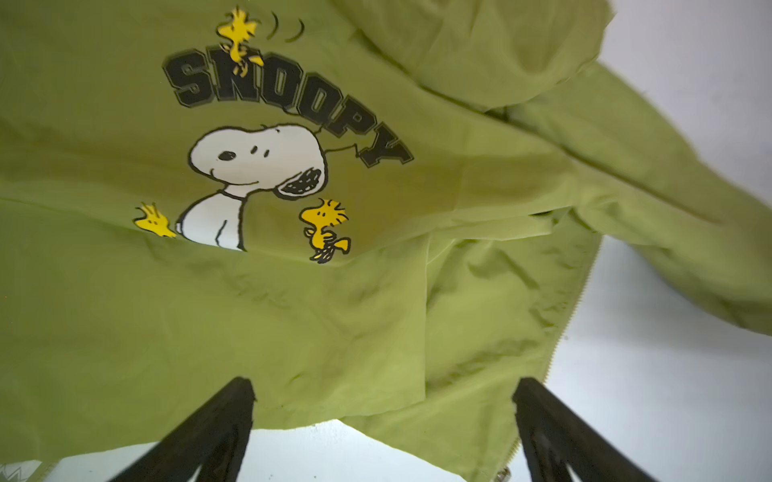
**Euclidean distance, fingertips → the green cloth at x=384, y=300?**
The fingertips are 5.3 inches from the green cloth at x=384, y=300.

**How far in the gripper's pointing direction does the zipper at x=513, y=454 lie beyond the fingertips?**
Approximately 3.6 inches.

**If I wanted my jaws lined up with the zipper at x=513, y=454, how far would I slide sideways?**
For the zipper at x=513, y=454: 5.2 inches right.

